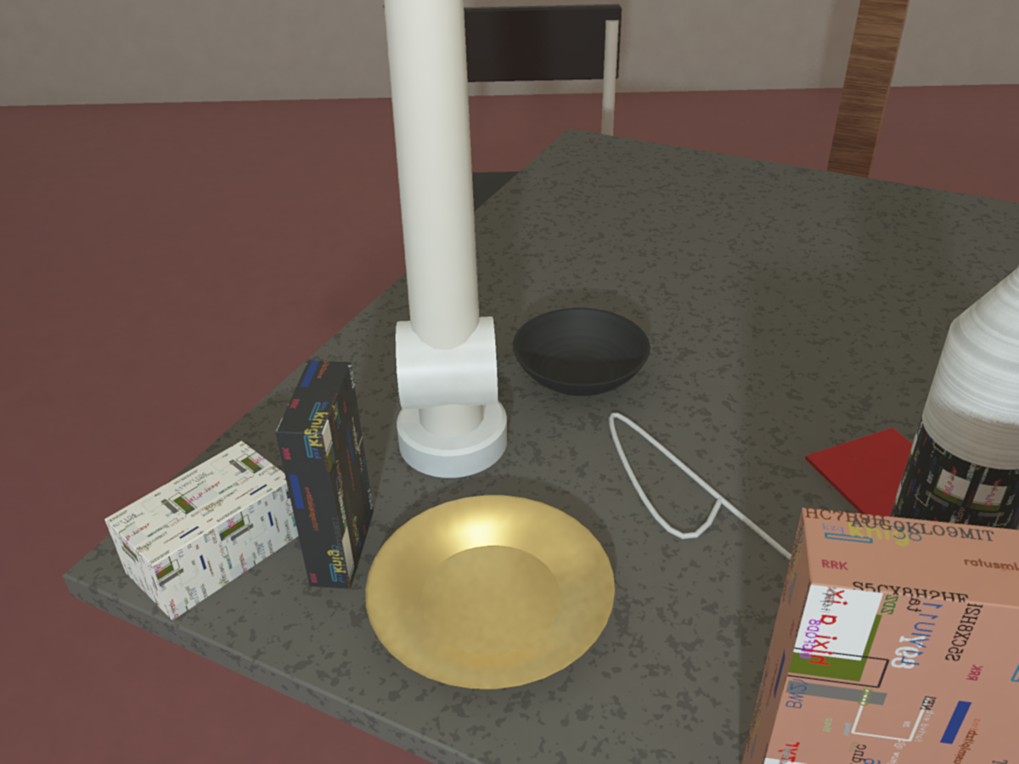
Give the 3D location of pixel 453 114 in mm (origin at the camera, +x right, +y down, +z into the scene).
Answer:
(-44, -214, 743)

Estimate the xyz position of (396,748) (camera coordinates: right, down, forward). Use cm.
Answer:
(-19.0, 61.3, 155.4)

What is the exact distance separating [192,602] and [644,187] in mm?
904

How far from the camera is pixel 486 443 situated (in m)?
0.87

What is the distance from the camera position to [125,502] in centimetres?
204.0

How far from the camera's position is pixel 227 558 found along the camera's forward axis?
0.77 meters

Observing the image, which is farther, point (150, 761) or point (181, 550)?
point (150, 761)

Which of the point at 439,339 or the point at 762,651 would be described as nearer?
the point at 762,651

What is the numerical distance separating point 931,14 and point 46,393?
11.854 feet

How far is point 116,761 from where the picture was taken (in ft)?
5.07

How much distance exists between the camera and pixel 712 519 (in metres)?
0.83

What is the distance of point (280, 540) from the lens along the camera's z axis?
2.653 ft

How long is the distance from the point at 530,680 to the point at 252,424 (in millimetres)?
428

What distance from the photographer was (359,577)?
0.79 meters

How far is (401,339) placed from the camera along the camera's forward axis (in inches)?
32.55

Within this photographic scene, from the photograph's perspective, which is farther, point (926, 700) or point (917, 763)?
point (917, 763)

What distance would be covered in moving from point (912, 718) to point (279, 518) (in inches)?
20.33
